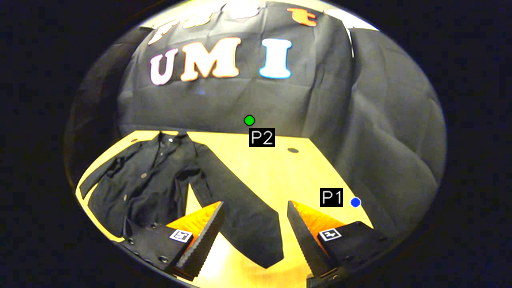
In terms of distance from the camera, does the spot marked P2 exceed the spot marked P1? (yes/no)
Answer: yes
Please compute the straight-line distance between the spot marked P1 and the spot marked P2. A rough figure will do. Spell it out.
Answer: sixty-six centimetres
